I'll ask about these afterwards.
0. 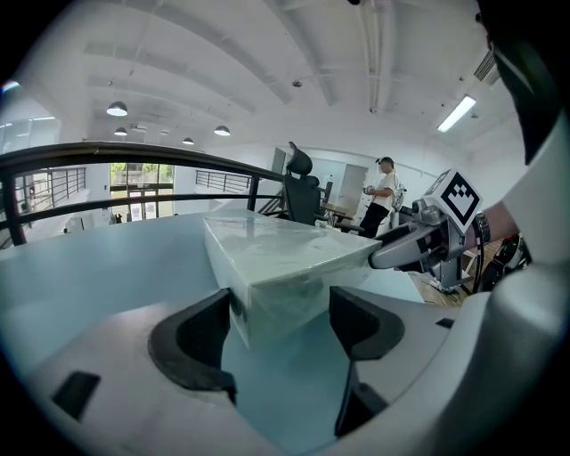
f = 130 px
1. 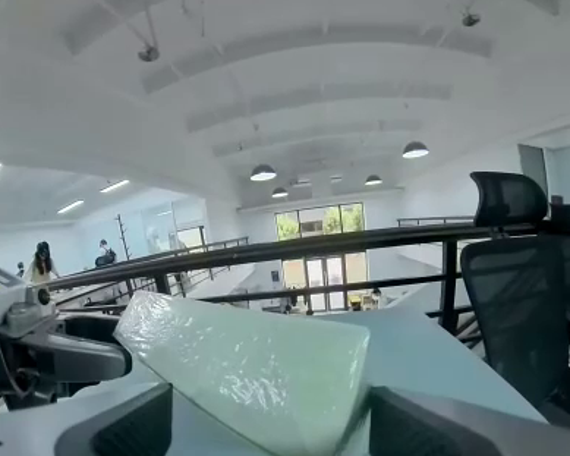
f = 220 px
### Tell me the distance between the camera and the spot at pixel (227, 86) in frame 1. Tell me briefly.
Roughly 3.68 meters.

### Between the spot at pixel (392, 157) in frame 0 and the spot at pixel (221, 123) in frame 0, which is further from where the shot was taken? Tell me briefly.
the spot at pixel (221, 123) in frame 0

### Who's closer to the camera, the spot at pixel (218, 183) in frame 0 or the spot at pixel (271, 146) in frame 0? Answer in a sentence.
That would be the spot at pixel (271, 146) in frame 0.

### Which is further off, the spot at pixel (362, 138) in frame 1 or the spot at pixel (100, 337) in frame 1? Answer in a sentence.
I think the spot at pixel (362, 138) in frame 1.

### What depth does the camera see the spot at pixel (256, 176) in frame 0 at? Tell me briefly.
Depth: 1.03 meters.

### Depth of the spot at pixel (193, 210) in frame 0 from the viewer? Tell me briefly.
7.03 meters, roughly.

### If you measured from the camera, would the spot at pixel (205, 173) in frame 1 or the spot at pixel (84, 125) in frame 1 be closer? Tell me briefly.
the spot at pixel (84, 125) in frame 1

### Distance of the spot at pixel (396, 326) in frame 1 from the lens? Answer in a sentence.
The camera is 0.59 meters from the spot at pixel (396, 326) in frame 1.

